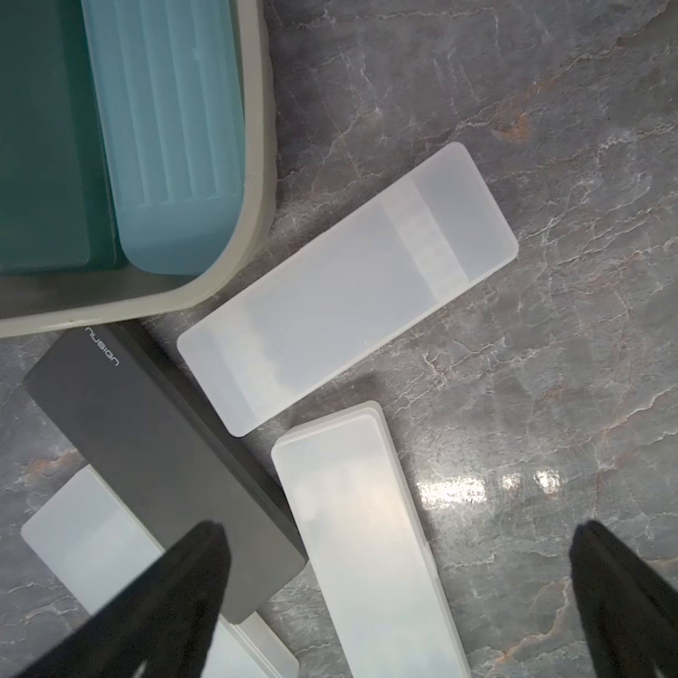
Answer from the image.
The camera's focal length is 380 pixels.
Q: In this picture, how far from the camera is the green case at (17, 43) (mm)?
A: 201mm
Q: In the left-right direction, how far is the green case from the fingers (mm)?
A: 202mm to the left
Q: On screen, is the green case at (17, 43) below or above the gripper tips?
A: above
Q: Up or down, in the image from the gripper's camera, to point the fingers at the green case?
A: up
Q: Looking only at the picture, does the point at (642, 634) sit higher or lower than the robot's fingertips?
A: lower
